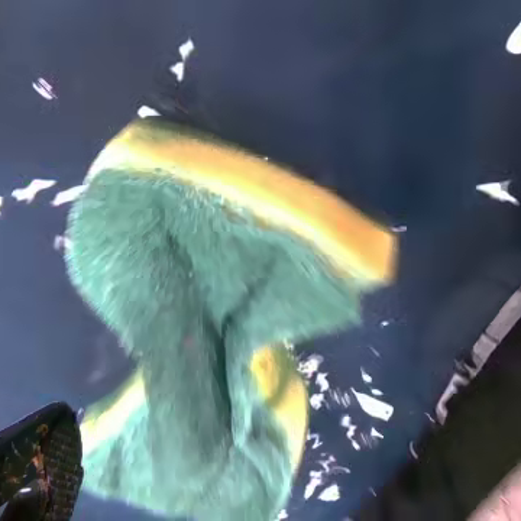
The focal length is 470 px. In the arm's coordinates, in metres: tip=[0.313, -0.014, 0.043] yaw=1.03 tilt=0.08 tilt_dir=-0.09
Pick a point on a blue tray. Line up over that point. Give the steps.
Blue tray: at (430, 130)
Spot straight below the gripper: (306, 287)
Error right in the image ≈ 0.031 m
Error up in the image ≈ 0.047 m
Image right, in the arm's axes = (cos(yaw), sin(yaw)) = (cos(1.03), sin(1.03)) = (0.515, 0.857)
Image up, in the arm's axes = (-sin(yaw), cos(yaw)) = (-0.857, 0.515)
Move = error right * image right + error up * image up = 0.031 * (0.515, 0.857) + 0.047 * (-0.857, 0.515) = (-0.024, 0.051) m
Goal = tip + move = (0.313, -0.014) + (-0.024, 0.051) = (0.289, 0.037) m
Distance to move = sqrt((-0.024)^2 + 0.051^2) = 0.056 m
Lined up already (within 0.02 m)? 0.056 >= 0.02, so no
